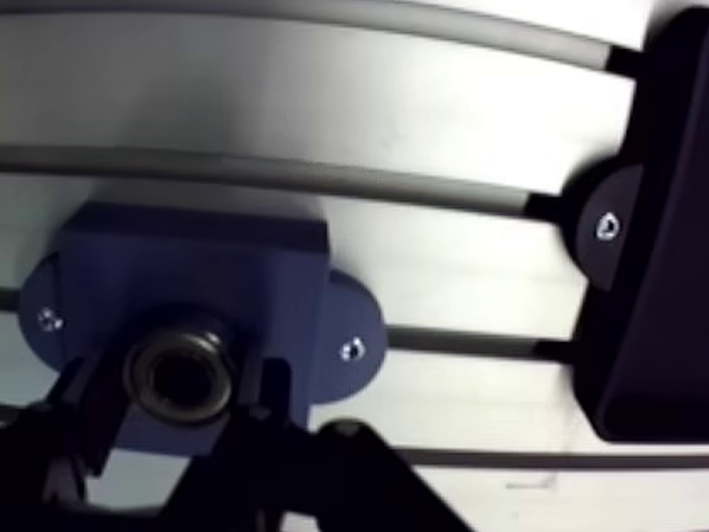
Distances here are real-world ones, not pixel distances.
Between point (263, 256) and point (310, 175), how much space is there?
0.036 metres

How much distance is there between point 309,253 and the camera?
169 millimetres

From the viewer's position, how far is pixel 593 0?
0.169m

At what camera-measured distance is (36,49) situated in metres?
0.163

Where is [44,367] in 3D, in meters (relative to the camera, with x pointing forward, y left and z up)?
(0.207, 0.109, -0.035)

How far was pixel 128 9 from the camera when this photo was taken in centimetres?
16.7

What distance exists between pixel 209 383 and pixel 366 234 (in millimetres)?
64

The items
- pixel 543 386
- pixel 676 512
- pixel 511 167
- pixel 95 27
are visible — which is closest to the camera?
pixel 95 27

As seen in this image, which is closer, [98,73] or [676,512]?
[98,73]

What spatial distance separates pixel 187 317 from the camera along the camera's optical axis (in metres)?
0.167

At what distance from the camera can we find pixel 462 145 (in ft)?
0.606

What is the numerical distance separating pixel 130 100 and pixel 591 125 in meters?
0.136

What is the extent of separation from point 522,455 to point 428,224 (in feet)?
0.352

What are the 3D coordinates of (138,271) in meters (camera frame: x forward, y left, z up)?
(0.166, 0.057, -0.001)

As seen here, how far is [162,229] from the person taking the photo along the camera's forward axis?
0.169 metres

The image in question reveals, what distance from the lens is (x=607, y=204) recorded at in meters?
0.185

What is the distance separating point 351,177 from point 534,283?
6.8 centimetres

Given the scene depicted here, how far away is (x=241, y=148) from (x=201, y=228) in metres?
0.026

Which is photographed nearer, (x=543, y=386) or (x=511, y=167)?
(x=511, y=167)

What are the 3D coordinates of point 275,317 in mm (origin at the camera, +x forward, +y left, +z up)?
(174, 21, -14)

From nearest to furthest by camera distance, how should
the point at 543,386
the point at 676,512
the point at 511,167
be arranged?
1. the point at 511,167
2. the point at 543,386
3. the point at 676,512

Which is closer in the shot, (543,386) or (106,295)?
(106,295)

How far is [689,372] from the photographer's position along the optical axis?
0.221 metres
